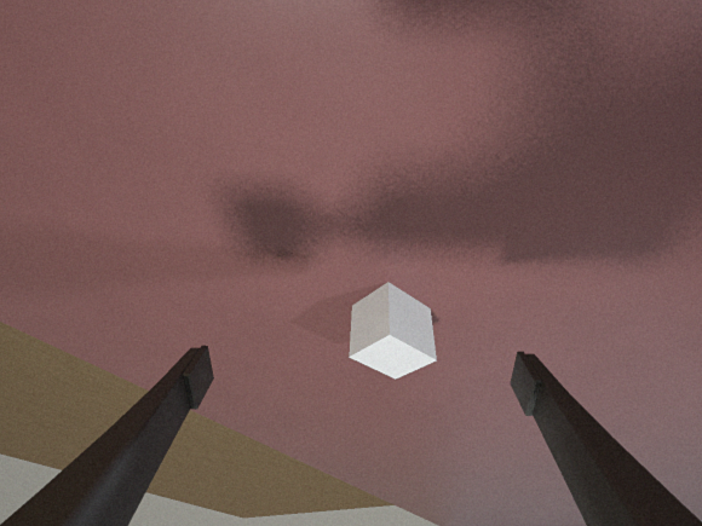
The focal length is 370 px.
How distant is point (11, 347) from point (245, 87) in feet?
8.422

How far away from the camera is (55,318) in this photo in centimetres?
25.1

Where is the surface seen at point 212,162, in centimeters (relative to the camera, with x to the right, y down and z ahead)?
(-5.8, -4.2, 15.8)

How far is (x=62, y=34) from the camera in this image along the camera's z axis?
0.410 ft

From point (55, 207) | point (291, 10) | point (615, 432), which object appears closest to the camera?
point (291, 10)

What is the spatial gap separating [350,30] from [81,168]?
12.8 cm

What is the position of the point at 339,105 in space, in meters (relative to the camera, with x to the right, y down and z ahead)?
(-0.004, -0.058, 0.137)

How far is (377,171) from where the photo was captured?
15.6 centimetres

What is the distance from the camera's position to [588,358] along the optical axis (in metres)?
0.258

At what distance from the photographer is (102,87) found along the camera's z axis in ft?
0.450

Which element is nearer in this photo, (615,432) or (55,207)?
(55,207)

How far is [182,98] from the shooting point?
0.454 ft

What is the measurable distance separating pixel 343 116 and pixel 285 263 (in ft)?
0.289

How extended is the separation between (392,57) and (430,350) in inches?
5.62

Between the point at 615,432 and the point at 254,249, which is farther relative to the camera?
the point at 615,432

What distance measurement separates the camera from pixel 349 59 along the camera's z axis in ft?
0.410

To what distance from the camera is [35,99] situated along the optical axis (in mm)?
142
